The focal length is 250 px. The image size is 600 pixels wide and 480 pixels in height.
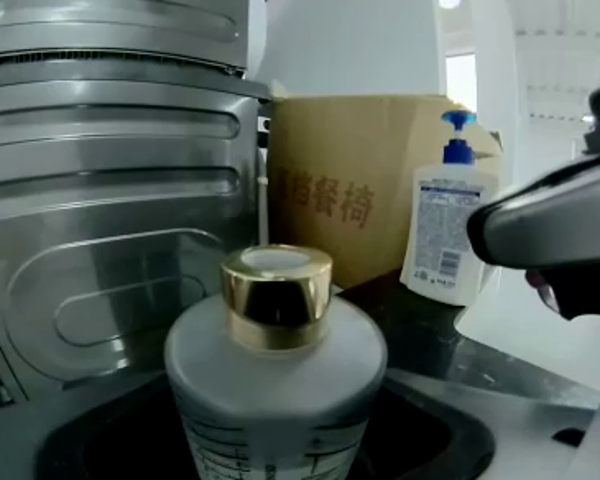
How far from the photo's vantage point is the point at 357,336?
0.09m

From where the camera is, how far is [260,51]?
1.48m

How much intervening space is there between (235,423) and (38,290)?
0.38 metres

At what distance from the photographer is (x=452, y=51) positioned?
16.074 ft

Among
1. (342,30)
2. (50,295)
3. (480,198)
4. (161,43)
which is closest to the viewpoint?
(480,198)

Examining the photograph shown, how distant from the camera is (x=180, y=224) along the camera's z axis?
365 millimetres

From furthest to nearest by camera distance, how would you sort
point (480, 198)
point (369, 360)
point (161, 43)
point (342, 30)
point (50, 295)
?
1. point (342, 30)
2. point (161, 43)
3. point (50, 295)
4. point (480, 198)
5. point (369, 360)

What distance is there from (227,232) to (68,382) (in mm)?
387

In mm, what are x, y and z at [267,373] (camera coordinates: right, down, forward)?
(-9, 40, 67)

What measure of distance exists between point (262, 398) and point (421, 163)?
0.47m

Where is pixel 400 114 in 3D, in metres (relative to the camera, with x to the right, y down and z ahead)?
(0.192, -0.236, 0.435)

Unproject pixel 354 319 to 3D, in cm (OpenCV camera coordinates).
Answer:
(2.3, 3.4, 10.2)

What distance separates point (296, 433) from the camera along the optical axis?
0.06m

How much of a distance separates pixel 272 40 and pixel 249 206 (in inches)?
61.71

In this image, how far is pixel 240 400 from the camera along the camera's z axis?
6.0 cm

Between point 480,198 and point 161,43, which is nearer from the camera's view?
point 480,198

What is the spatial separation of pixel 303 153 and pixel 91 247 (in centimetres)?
50.2

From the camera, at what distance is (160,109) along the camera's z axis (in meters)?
0.31

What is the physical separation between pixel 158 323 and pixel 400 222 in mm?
478

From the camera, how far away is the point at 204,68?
13.33 inches

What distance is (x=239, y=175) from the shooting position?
1.381 feet

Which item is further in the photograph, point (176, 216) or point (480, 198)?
point (176, 216)

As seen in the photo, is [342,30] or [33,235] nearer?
[33,235]
